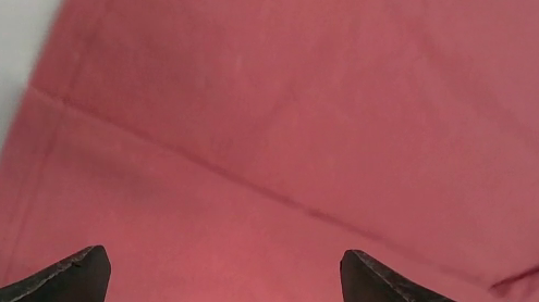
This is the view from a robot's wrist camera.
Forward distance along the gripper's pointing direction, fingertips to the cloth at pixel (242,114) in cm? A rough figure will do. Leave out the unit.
12
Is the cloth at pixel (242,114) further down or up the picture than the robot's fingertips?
up
